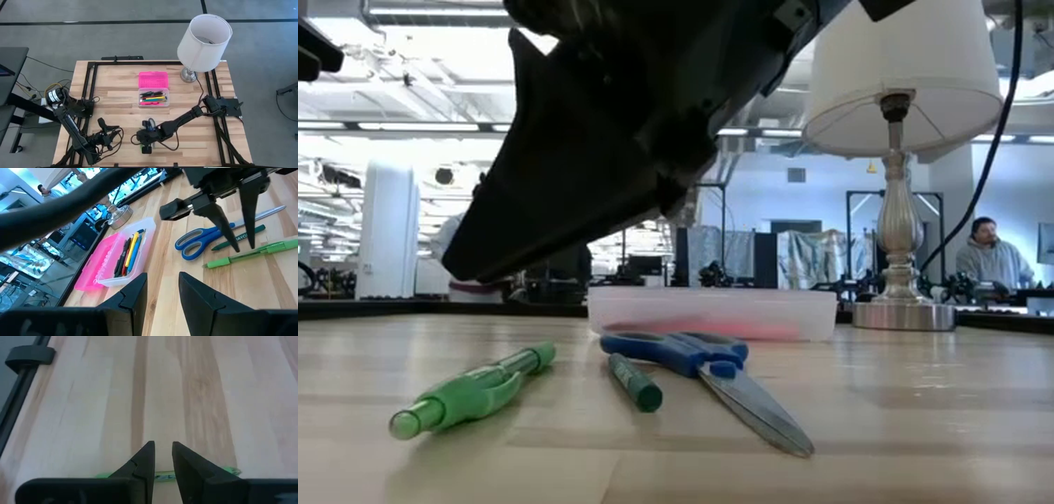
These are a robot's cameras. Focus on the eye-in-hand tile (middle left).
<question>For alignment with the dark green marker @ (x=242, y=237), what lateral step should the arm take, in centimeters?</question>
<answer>right: 14.6 centimeters</answer>
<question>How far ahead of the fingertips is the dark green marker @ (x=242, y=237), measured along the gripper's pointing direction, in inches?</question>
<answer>roughly 6.0 inches</answer>
